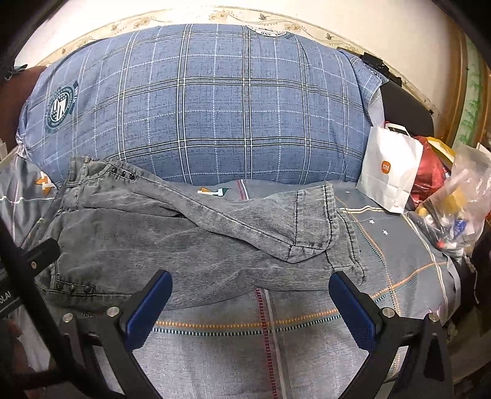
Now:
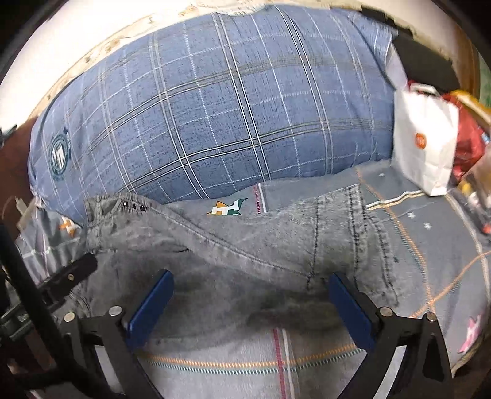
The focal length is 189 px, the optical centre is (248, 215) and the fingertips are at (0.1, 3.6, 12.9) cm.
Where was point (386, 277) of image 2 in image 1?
[352, 257]
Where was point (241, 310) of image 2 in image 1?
[226, 270]
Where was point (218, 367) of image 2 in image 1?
[200, 328]
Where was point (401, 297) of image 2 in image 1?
[366, 273]
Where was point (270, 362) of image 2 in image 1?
[255, 323]
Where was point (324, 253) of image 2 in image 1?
[303, 227]
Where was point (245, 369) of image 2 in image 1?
[229, 331]
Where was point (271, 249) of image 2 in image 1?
[258, 220]
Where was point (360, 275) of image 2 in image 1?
[331, 252]
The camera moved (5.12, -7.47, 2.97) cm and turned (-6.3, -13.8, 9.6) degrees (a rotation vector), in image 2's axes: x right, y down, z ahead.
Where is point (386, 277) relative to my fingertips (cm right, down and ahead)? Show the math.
Same point in image 1: (352, 257)
Lens distortion: too large to triangulate
Estimated depth ≈ 18.5 cm
Right of the camera ≈ 17.7 cm
Down from the camera ≈ 7.9 cm
From the fingertips = (right, down, depth) - fingertips = (17.7, 7.9, 18.5) - (0.1, 3.6, 12.9) = (17.6, 4.3, 5.6) cm
Between the fingers? no
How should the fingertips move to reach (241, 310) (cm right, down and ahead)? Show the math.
Same point in image 1: (226, 270)
Lens distortion: too large to triangulate
Estimated depth ≈ 21.7 cm
Right of the camera ≈ -0.9 cm
Down from the camera ≈ 11.9 cm
From the fingertips = (right, down, depth) - fingertips = (-0.9, 11.9, 21.7) - (0.1, 3.6, 12.9) = (-1.0, 8.3, 8.8) cm
Between the fingers? no
